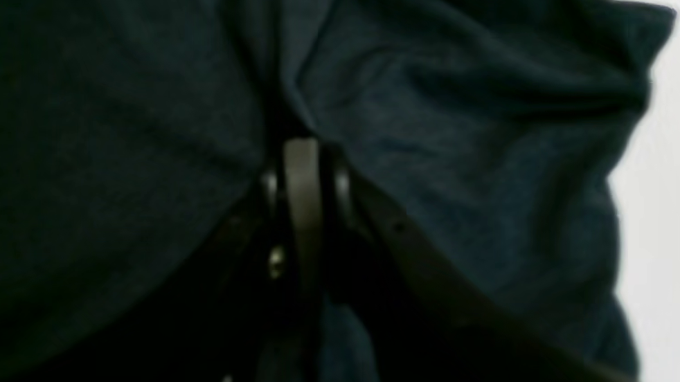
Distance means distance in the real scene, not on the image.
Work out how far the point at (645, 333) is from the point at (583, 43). 111 mm
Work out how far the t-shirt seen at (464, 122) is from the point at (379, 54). 40 mm
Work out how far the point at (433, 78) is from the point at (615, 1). 82 mm
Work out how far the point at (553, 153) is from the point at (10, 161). 180 mm
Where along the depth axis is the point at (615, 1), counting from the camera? 153 mm
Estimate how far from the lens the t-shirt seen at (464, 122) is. 142 mm
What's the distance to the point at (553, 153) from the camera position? 143 mm
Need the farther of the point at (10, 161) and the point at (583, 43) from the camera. the point at (583, 43)
